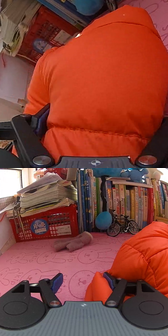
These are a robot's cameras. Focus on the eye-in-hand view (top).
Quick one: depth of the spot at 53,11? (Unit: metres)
Depth: 0.433 m.
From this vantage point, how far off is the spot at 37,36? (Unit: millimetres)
Close to 555 mm.
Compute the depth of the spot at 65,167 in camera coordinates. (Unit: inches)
That's 2.3 in.
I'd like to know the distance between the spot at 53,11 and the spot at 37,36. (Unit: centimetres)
Looks like 14.6 cm.
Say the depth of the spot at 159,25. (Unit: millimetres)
218 mm, roughly.
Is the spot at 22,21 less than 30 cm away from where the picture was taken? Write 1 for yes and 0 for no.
0
